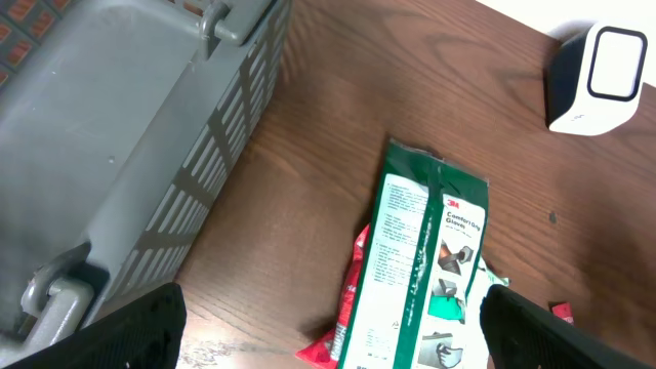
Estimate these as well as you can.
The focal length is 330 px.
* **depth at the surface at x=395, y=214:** 35.9 cm.
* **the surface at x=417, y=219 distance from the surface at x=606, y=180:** 31.2 cm.
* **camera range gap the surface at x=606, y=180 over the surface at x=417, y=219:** 10.0 cm.
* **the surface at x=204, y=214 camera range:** 31.7 cm.
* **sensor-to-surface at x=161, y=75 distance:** 38.7 cm.
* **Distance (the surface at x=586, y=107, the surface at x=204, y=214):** 46.7 cm.
